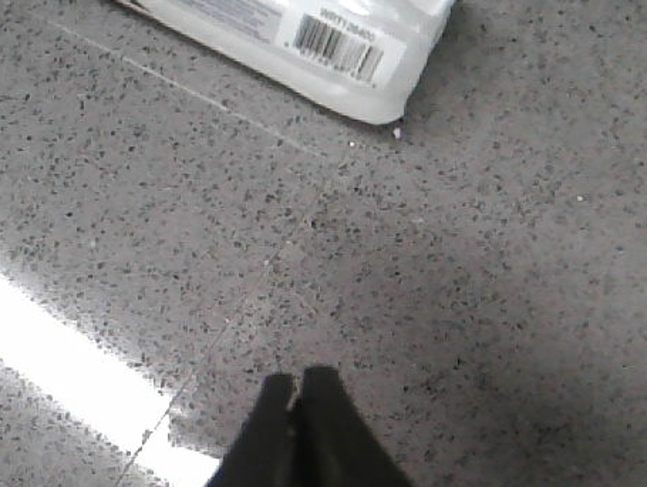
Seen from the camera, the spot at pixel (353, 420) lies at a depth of 9.5 centimeters.
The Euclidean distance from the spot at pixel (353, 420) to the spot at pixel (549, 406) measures 22.1 centimeters.
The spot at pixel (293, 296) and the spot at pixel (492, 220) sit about 9.2 centimeters from each other.
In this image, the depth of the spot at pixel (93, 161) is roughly 29.3 centimeters.
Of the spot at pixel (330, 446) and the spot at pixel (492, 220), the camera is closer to the spot at pixel (330, 446).
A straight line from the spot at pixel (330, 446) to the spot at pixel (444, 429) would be 21.1 centimeters long.
